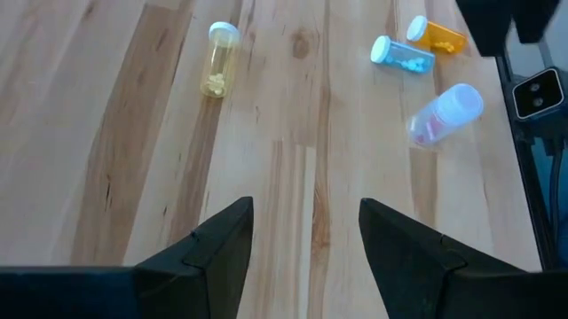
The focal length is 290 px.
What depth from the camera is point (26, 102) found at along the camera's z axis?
213mm

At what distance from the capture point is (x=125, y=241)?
0.198 meters

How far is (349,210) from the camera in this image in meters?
0.244

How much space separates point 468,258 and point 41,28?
1.062 ft

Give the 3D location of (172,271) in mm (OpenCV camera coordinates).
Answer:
(-22, 21, 56)

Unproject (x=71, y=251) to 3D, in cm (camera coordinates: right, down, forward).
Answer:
(-14.3, 5.9, 18.9)

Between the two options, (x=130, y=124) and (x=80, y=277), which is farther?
(x=130, y=124)

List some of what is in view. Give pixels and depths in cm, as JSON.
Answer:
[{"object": "orange bottle", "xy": [435, 36], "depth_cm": 32.1}, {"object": "blue bottle", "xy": [401, 55], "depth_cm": 29.7}, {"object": "pale-yellow bottle", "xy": [219, 71], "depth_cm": 25.9}]

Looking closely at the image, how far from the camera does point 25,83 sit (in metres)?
0.217

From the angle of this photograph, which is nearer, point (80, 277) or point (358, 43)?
point (80, 277)

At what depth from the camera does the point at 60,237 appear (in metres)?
0.190

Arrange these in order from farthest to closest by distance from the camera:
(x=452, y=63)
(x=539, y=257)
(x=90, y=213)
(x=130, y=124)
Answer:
(x=452, y=63)
(x=539, y=257)
(x=130, y=124)
(x=90, y=213)

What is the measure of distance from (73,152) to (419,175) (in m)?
0.290

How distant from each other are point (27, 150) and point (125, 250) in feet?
0.332

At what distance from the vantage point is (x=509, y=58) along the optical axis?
35.6 centimetres

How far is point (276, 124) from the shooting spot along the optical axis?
0.254 m

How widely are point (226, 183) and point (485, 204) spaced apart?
0.813 feet

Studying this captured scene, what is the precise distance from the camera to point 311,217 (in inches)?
9.23
